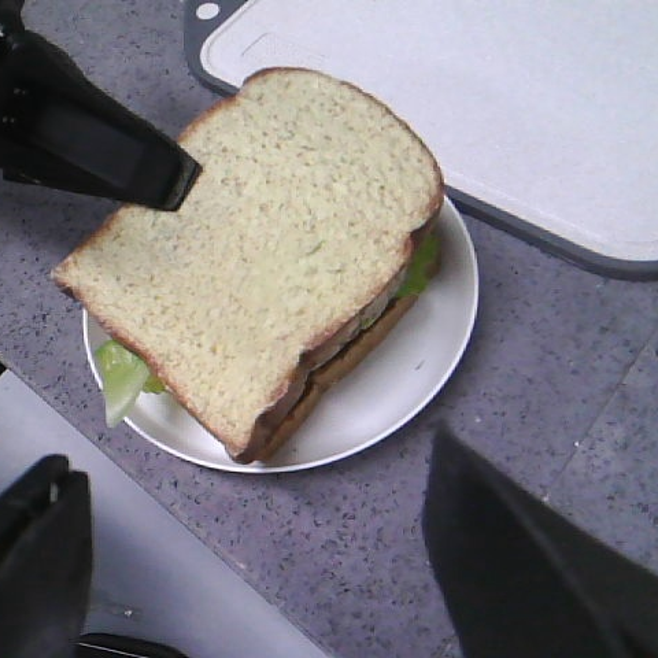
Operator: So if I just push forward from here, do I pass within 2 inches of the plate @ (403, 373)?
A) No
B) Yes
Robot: A
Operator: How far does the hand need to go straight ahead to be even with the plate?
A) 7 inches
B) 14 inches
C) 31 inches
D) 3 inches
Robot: A
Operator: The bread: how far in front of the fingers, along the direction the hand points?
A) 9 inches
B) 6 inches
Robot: B
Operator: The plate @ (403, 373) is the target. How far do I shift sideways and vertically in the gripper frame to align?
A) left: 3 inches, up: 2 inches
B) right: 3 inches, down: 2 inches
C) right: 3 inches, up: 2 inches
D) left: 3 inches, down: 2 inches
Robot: B
